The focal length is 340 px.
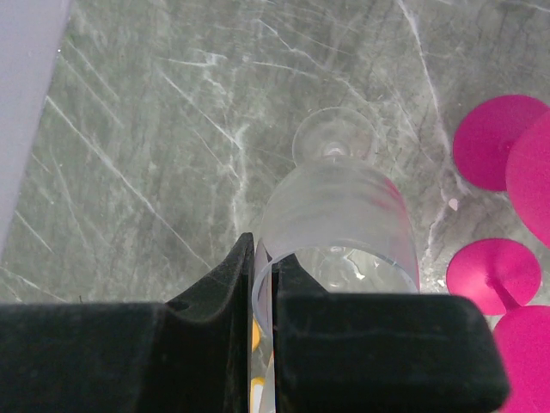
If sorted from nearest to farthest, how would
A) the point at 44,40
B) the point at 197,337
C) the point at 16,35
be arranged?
the point at 197,337
the point at 16,35
the point at 44,40

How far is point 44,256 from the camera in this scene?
0.41 m

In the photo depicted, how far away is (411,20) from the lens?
252 millimetres

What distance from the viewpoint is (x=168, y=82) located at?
30.7 cm

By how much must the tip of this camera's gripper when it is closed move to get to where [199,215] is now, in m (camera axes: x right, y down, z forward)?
(-0.079, -0.005, 0.192)

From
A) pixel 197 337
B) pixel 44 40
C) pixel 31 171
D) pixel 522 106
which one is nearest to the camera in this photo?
pixel 197 337

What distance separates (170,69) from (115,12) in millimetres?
70

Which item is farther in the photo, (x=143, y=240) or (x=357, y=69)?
(x=143, y=240)

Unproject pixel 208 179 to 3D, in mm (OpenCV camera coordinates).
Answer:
(-71, -24, 327)

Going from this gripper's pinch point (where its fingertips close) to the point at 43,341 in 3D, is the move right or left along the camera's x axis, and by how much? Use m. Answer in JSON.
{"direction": "left", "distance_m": 0.020}

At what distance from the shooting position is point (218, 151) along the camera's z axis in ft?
1.04

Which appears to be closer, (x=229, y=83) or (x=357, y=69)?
(x=357, y=69)

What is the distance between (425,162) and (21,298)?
0.51m

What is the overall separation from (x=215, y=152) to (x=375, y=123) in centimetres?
14.7

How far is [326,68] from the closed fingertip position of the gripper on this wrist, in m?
0.18

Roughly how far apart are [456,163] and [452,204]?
3.5 centimetres

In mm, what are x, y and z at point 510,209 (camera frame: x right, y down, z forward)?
(189, 4, 275)

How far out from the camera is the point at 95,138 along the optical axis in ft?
1.12

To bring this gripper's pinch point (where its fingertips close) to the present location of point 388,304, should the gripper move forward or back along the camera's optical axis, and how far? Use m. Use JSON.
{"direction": "back", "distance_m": 0.114}

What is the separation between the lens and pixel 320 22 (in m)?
0.27

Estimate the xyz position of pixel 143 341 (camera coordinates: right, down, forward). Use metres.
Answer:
(-0.013, 0.013, 0.032)

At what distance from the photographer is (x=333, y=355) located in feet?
0.10

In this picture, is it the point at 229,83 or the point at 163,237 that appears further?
the point at 163,237

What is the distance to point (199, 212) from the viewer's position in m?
0.34

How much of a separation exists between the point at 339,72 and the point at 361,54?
0.02 meters

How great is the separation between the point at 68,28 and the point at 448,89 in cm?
34.2

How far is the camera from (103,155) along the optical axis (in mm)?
345
